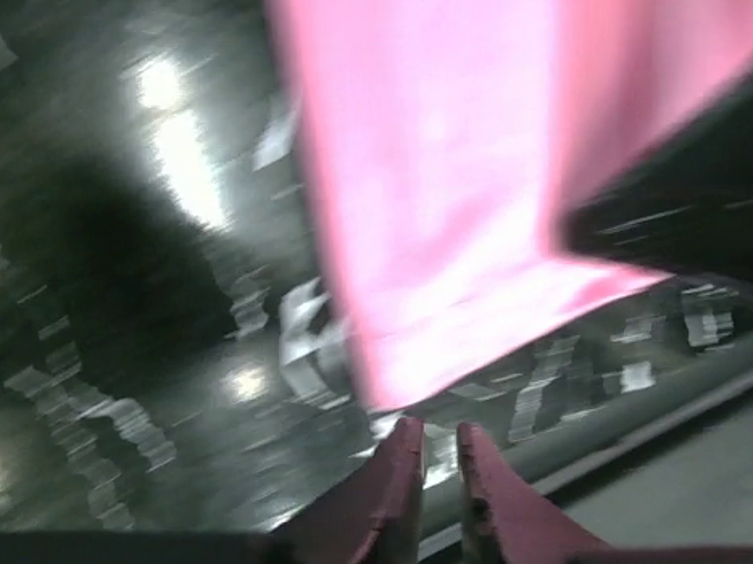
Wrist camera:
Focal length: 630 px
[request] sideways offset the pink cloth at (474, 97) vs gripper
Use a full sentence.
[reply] The TCP must translate sideways to align with the pink cloth at (474, 97), by 0.9 centimeters to the right.
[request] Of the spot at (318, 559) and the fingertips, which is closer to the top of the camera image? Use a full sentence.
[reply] The fingertips are nearer the top of the camera image than the spot at (318, 559).
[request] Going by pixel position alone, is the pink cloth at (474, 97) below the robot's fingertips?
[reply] No.
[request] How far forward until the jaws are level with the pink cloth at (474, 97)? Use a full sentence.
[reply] Ignoring sideways offset, the pink cloth at (474, 97) is ahead of the fingertips along the tool axis by 8.6 centimeters.
